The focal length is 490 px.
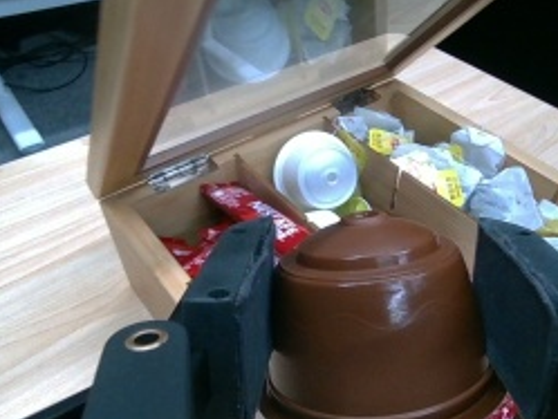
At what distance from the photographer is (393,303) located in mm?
72

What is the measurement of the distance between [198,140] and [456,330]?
224 mm

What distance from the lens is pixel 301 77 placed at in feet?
0.95

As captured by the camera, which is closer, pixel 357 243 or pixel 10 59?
pixel 357 243

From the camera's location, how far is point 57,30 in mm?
1999

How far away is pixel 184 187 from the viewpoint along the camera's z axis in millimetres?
286

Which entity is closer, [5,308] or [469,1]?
[469,1]

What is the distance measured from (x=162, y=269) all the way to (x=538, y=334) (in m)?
0.19

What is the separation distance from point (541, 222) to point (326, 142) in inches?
5.18

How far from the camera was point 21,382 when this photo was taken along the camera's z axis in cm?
27.3

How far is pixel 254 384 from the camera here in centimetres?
7.4

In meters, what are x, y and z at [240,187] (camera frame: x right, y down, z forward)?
(-0.022, -0.013, 0.297)

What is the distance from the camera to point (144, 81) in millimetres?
168

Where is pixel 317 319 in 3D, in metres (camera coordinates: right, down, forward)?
(0.006, 0.017, 0.076)

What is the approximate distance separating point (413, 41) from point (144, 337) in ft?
0.97

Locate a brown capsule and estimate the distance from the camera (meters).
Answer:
(375, 330), 0.073 meters

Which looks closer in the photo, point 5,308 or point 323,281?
point 323,281

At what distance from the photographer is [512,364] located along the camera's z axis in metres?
0.07
